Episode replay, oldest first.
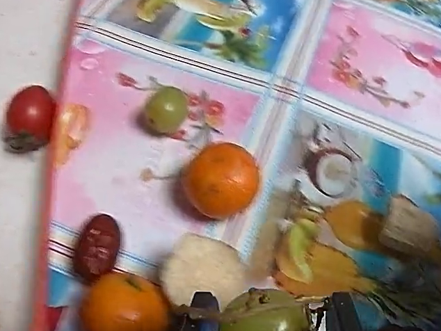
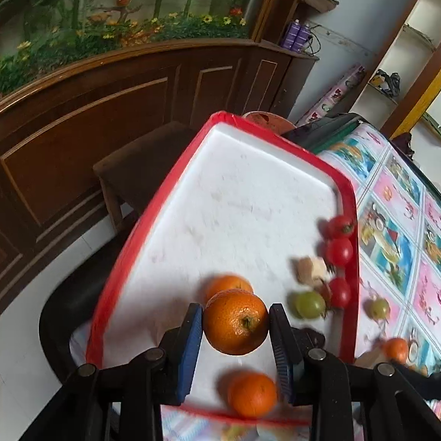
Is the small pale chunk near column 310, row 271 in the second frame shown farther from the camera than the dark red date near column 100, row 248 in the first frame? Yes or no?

yes

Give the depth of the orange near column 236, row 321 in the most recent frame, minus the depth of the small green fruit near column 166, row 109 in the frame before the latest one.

-108 mm

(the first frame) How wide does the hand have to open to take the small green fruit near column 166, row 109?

24 mm

